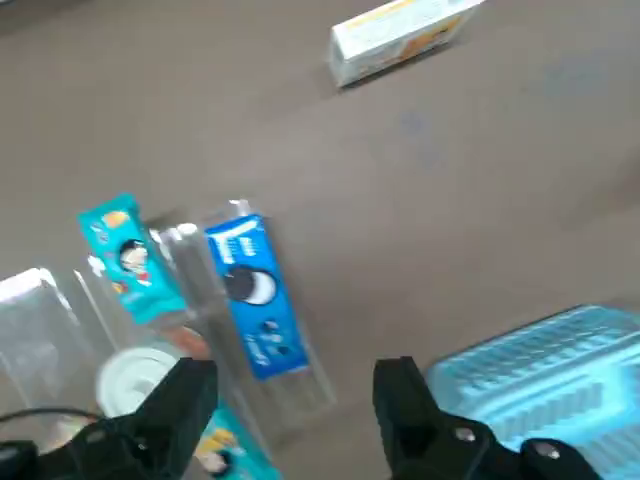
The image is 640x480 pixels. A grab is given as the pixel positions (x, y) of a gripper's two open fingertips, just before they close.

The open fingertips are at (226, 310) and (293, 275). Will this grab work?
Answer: Yes

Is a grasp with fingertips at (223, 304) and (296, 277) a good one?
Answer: Yes

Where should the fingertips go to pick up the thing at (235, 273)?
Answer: [[225, 305], [295, 282]]

